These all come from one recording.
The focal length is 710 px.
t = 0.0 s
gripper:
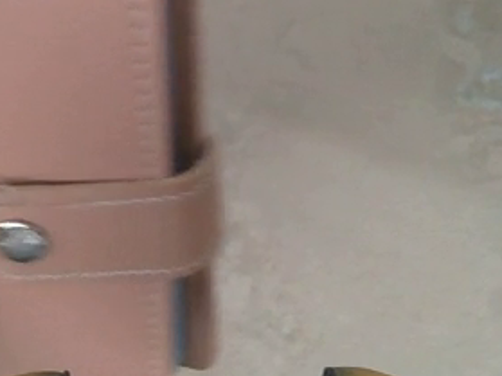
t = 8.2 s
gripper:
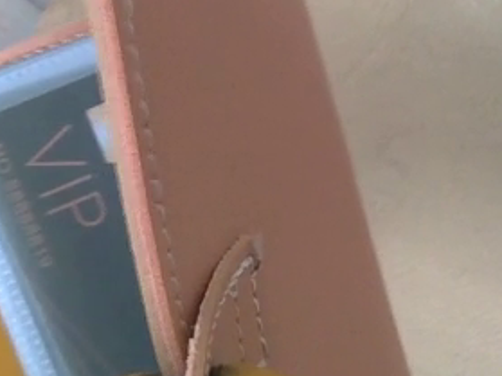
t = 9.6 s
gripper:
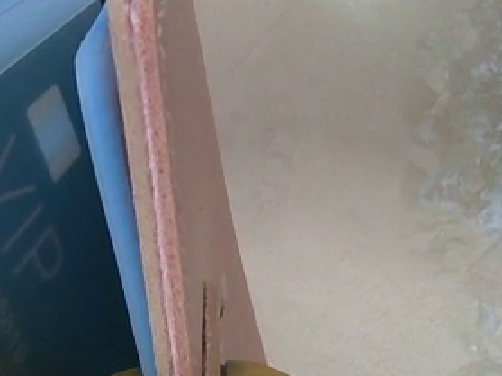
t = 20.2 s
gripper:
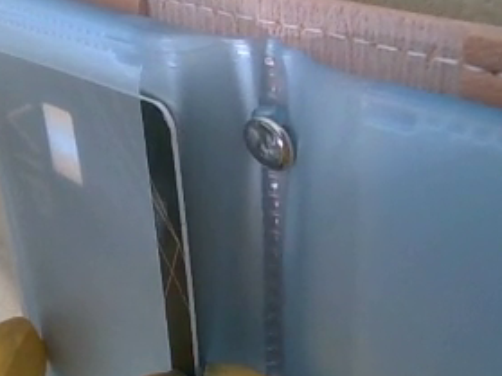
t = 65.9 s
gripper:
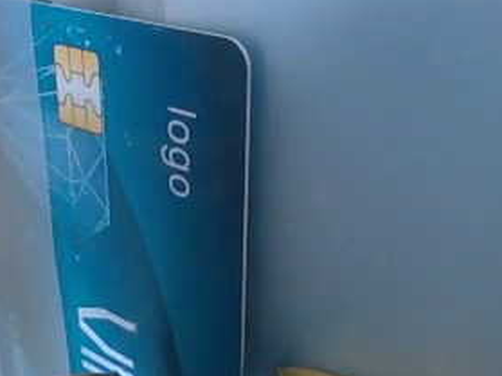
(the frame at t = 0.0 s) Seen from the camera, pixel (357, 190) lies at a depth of 30.4 cm.
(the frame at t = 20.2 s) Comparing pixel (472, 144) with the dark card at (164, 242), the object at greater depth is the dark card at (164, 242).
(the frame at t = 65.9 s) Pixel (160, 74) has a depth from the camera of 8.2 cm.
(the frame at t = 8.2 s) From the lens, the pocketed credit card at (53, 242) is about 11.5 cm away.
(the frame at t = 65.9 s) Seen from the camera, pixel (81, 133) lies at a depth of 9.3 cm.
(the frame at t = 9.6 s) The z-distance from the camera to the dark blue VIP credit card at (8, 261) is 9.1 cm.
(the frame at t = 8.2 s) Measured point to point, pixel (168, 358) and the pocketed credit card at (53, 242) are 3.9 cm apart.
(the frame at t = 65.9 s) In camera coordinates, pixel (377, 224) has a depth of 7.6 cm.
